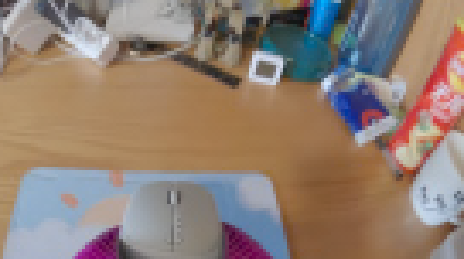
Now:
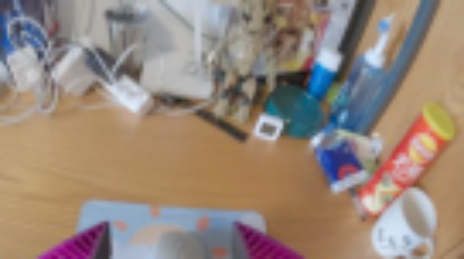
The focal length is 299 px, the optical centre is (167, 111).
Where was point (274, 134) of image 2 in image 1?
[274, 76]
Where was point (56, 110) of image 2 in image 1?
[6, 68]
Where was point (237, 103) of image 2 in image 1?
[224, 44]
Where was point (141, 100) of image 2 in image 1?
[102, 44]
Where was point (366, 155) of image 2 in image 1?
[389, 99]
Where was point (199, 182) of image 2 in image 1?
[179, 138]
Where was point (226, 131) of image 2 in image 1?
[213, 76]
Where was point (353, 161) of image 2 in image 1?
[376, 105]
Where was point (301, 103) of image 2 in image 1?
[304, 42]
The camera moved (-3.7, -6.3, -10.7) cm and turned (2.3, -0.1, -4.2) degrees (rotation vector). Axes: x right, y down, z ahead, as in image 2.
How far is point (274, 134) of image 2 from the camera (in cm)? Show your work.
In image 1: (274, 76)
Lens distortion: too large to triangulate
Depth: about 51.1 cm
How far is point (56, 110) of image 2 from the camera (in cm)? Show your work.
In image 1: (6, 68)
Lens distortion: too large to triangulate
Depth: about 52.2 cm
